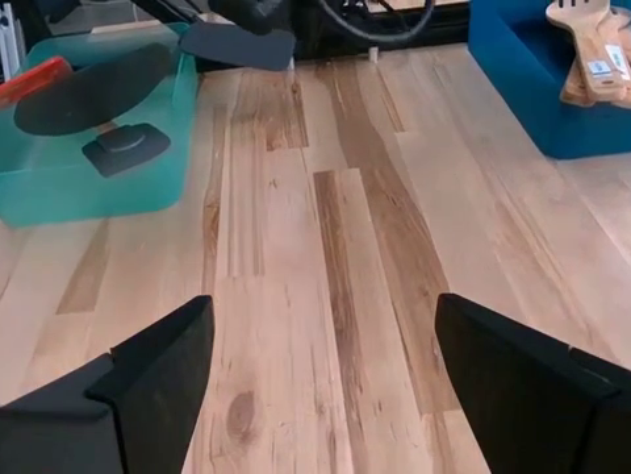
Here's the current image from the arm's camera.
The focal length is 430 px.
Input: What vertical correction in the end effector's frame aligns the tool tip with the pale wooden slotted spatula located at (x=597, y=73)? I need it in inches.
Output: Up 2.3 inches
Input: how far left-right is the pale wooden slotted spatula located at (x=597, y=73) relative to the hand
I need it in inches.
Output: Right 8.9 inches
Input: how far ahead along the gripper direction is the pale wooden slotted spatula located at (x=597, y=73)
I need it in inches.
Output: 10.2 inches
